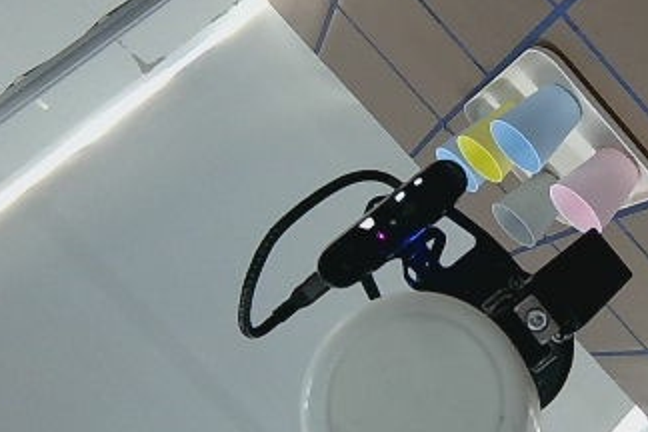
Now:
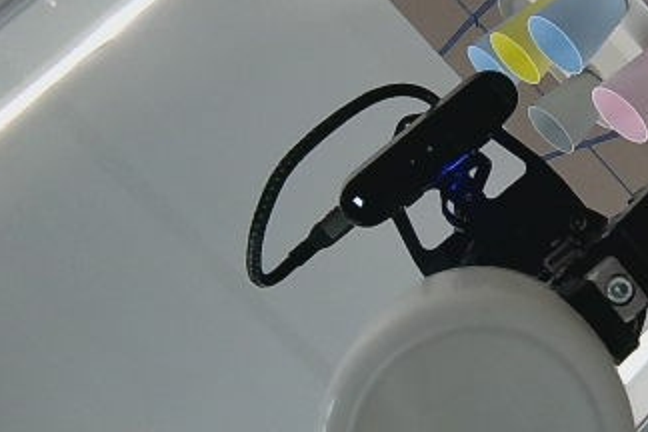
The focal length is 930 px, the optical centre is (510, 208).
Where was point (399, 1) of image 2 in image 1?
[373, 106]
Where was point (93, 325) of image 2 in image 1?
[61, 422]
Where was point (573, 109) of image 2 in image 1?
[533, 205]
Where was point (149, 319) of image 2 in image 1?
[118, 416]
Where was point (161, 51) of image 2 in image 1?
[141, 153]
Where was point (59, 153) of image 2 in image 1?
[36, 251]
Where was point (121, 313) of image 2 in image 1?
[90, 410]
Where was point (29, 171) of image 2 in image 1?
[6, 268]
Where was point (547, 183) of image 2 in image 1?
[494, 254]
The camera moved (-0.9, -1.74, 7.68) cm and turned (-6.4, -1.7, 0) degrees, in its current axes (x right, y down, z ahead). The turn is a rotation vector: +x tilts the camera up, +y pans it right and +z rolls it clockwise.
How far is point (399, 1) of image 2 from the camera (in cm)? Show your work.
Same point in image 1: (373, 106)
Lens distortion: small
Corrected for the turn = (373, 106) rotated by (6.4, 1.7, 0) degrees = (399, 0)
Shift in y = 0 - 1 = -1 px, too small to triangulate
Depth ≈ 146.8 cm
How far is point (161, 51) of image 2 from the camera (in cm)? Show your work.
Same point in image 1: (141, 153)
Lens distortion: small
Corrected for the turn = (141, 153) rotated by (6.4, 1.7, 0) degrees = (168, 49)
Shift in x = 168 - 161 = 7 px, too small to triangulate
Depth ≈ 231.4 cm
